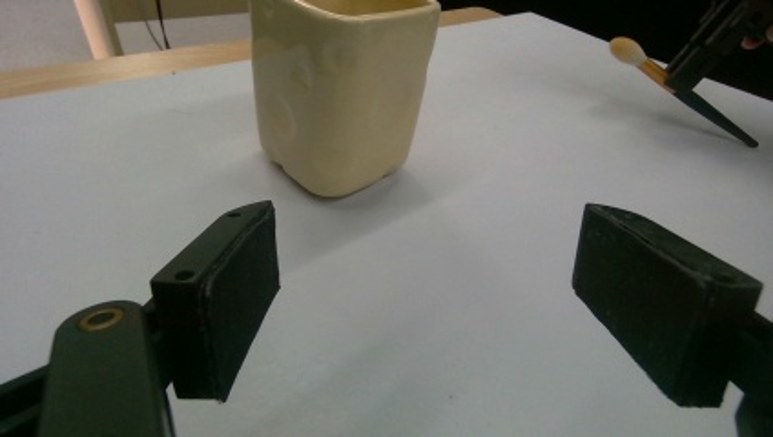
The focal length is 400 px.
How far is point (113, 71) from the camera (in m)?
0.375
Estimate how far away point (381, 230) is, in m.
0.239
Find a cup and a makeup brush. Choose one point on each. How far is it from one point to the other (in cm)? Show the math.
Cup: pixel (341, 50), depth ≈ 18.7 cm
Makeup brush: pixel (626, 50), depth ≈ 34.6 cm
Gap across the image ≈ 24.3 cm
Depth gap = 34.6 − 18.7 = 15.9 cm
Distance = √(gap across the image² + depth gap²) = √(24.3² + 15.9²) = 29.0 cm
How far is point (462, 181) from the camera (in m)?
0.289
